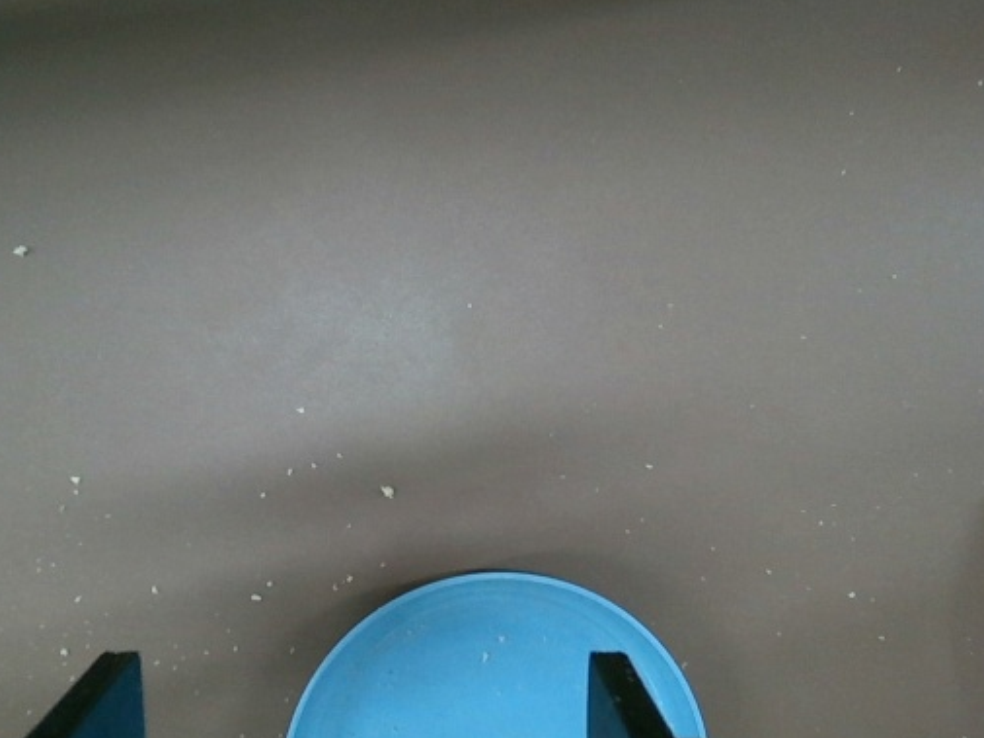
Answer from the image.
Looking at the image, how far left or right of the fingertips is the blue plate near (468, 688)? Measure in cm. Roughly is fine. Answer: right 4 cm
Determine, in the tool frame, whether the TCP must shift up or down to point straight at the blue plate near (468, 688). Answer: down
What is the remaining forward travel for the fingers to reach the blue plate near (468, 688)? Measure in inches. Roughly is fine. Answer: roughly 7 in
